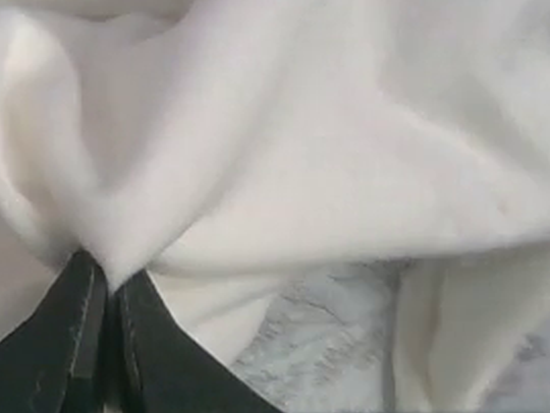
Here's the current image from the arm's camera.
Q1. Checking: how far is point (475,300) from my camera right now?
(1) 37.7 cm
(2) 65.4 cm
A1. 1

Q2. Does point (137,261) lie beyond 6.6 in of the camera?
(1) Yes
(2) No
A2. 2

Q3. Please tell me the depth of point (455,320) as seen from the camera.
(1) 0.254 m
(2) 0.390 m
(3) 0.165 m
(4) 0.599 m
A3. 2

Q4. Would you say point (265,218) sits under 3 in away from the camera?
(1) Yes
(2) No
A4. 2

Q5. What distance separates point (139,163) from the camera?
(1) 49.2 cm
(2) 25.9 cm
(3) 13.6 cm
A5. 3

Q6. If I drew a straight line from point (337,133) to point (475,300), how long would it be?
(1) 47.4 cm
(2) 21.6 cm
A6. 2

